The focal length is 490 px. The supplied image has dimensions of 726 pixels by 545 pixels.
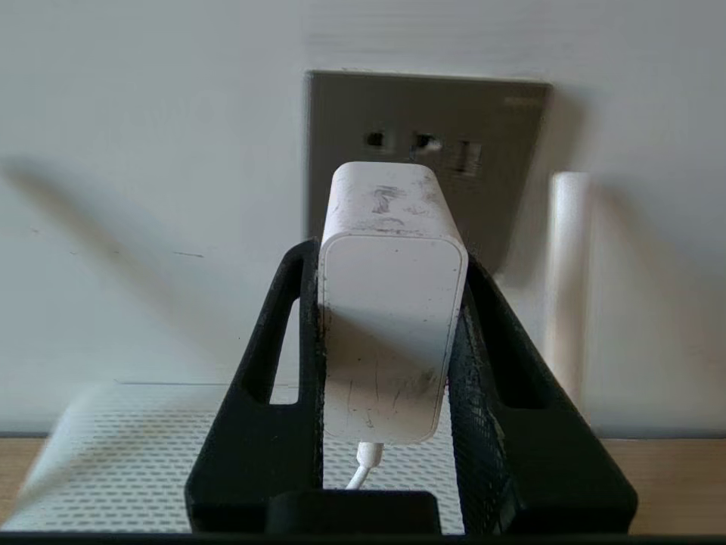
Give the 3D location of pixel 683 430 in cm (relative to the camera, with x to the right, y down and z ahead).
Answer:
(18.4, 9.1, 29.0)

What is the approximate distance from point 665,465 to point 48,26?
1.140ft

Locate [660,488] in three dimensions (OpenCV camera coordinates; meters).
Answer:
(0.152, 0.111, 0.257)

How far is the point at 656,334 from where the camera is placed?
0.251 m

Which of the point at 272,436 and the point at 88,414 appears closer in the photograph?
the point at 272,436

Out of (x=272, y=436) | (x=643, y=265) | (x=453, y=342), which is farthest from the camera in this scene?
(x=643, y=265)

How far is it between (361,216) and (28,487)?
22.4 centimetres

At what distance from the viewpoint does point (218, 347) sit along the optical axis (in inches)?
9.46

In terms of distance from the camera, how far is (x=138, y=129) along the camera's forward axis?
18.2cm

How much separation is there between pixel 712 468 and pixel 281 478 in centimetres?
29.3

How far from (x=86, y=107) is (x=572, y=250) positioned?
0.657 feet

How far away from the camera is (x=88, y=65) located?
171 mm

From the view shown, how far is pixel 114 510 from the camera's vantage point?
0.208m

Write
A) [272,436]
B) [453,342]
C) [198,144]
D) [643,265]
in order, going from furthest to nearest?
[643,265] > [198,144] > [453,342] > [272,436]

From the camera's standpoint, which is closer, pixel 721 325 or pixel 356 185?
pixel 356 185

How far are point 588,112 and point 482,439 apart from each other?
0.503 feet

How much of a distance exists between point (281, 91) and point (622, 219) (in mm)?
151

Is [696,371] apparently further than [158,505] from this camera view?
Yes

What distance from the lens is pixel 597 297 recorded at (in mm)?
236

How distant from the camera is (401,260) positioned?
96mm

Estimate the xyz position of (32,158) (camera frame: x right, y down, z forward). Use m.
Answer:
(-0.131, -0.045, 0.186)

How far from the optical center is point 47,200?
0.640ft

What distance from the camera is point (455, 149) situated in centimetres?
18.6
